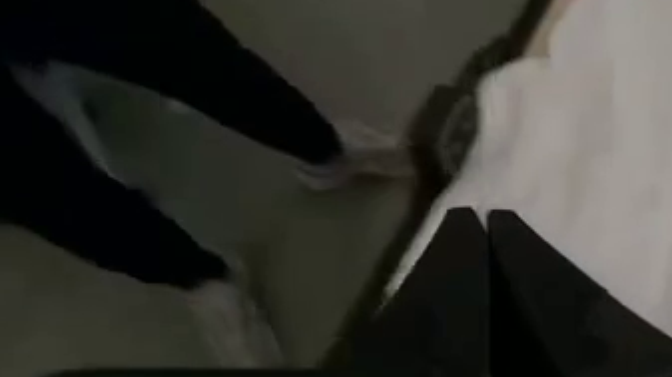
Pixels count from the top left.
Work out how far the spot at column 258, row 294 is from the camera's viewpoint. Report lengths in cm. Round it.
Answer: 137
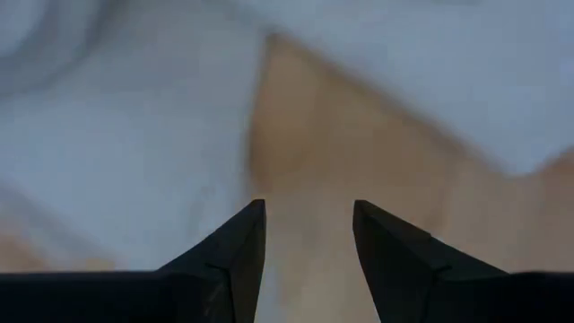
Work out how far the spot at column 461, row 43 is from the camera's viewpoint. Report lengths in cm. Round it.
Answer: 14
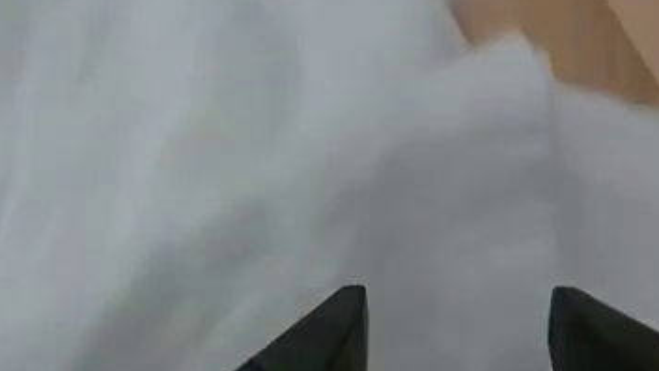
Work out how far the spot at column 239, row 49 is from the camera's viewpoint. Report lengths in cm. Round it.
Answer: 20
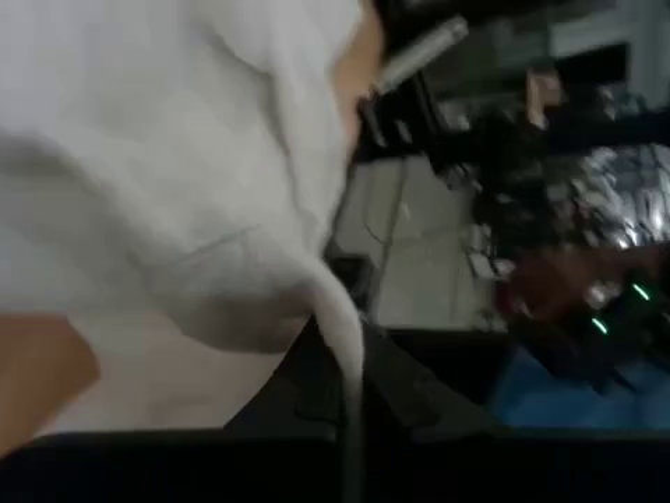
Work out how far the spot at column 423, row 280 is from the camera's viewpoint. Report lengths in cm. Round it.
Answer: 348
